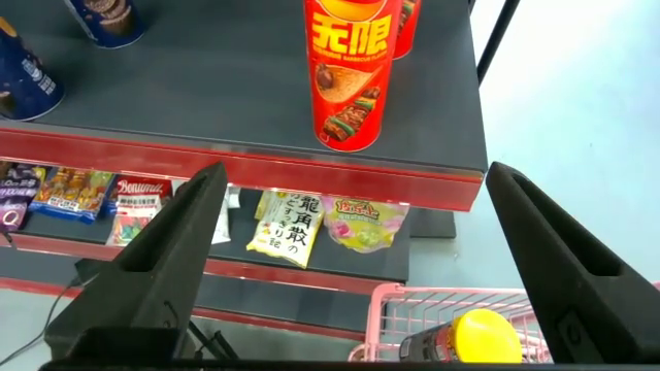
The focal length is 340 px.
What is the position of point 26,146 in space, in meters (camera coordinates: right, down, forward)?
(-0.317, -0.045, 0.361)

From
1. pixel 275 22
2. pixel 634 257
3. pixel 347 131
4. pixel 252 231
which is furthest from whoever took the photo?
pixel 634 257

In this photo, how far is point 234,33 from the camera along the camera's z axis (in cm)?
42.0

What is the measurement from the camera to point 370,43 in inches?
8.07

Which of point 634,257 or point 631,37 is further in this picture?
point 631,37

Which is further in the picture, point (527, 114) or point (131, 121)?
point (527, 114)

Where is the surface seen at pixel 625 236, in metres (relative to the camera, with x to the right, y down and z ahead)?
(1.131, 0.177, 1.293)

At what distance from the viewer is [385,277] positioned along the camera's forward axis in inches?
26.36

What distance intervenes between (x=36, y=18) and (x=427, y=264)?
45.83 inches

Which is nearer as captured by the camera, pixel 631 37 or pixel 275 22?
pixel 275 22

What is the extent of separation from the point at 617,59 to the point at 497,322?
212.9cm

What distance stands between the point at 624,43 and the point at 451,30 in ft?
7.019

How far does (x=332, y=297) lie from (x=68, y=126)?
818mm

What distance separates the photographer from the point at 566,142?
1.517m

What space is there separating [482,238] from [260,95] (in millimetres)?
1118

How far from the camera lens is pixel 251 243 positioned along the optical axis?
70.2 centimetres

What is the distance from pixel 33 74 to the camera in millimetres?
329

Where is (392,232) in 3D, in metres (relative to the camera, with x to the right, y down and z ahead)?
(0.120, 0.080, 0.631)

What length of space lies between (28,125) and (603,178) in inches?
71.50

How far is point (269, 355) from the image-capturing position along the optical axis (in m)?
1.062

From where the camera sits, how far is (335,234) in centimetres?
67.9

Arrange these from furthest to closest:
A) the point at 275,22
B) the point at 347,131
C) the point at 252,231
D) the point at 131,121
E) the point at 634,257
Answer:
the point at 634,257 → the point at 252,231 → the point at 275,22 → the point at 131,121 → the point at 347,131

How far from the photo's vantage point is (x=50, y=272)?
1.103m
